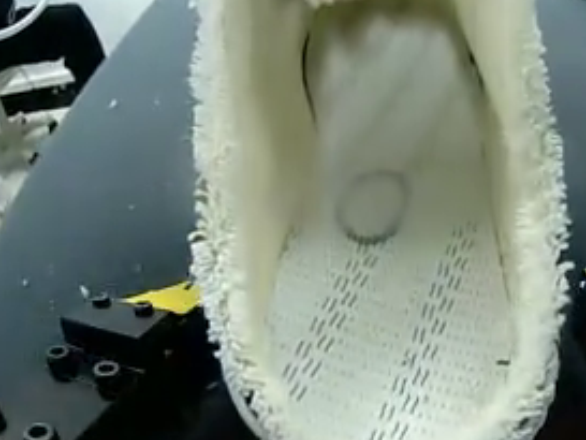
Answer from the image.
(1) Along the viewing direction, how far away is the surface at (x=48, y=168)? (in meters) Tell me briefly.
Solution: The camera is separated from the surface at (x=48, y=168) by 0.200 m.
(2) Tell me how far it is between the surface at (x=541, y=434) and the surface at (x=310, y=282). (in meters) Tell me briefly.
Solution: A string stretched from the surface at (x=541, y=434) to the surface at (x=310, y=282) would measure 0.073 m.
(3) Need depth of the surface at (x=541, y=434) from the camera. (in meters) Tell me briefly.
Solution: The camera is separated from the surface at (x=541, y=434) by 0.092 m.
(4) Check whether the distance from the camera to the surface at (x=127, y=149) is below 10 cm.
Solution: No.
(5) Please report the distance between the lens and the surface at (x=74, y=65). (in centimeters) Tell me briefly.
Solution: In this image, the depth of the surface at (x=74, y=65) is roughly 135.9 cm.
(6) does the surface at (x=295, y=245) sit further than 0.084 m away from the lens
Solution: Yes.
